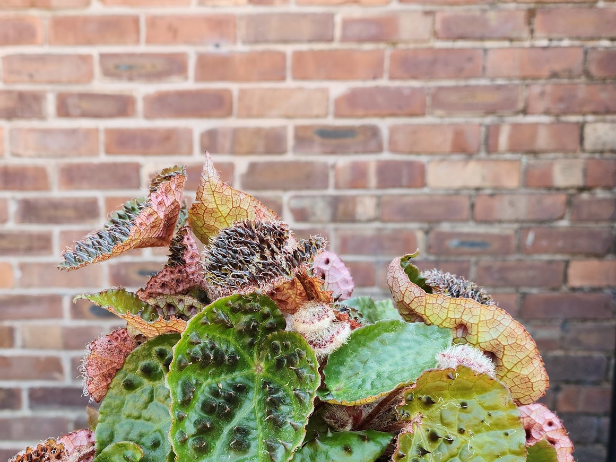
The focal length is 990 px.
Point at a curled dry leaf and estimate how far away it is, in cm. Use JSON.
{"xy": [476, 332], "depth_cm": 49.3}
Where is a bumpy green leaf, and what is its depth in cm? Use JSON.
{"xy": [240, 415], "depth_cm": 46.9}
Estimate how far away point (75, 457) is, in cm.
50.9
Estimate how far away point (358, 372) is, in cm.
47.4
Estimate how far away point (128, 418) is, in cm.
49.5
